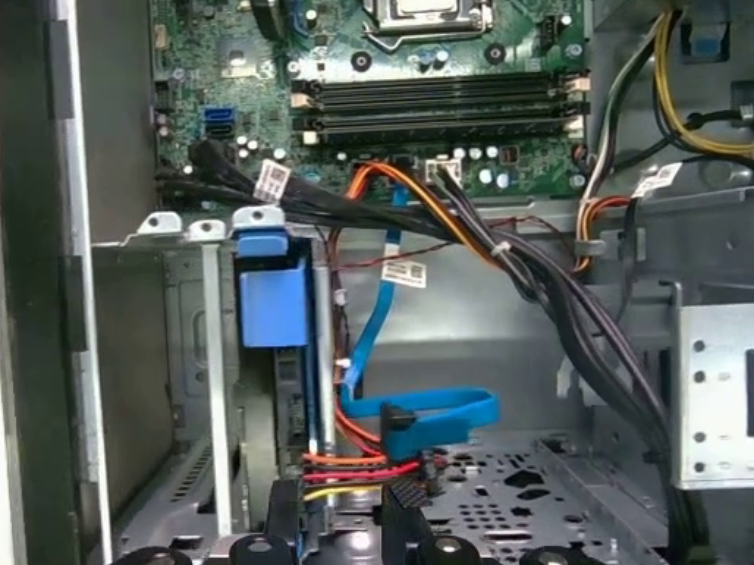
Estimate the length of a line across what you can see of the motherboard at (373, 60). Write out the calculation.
Physical size ≈ 24.5 cm
Edge pixels: (154, 60), (586, 60)
Size in pixels = 586 - 154 = 432 px
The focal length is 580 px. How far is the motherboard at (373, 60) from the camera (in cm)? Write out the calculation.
Depth = focal length × physical size / size in pixels = 580 × 24.5 / 432 = 32.9 cm
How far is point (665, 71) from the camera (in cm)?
29.6
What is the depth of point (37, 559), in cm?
19.2
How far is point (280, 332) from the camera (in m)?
0.20
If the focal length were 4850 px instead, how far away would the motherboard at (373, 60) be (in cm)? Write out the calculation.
Depth = focal length × physical size / size in pixels = 4850 × 24.5 / 432 = 275.1 cm
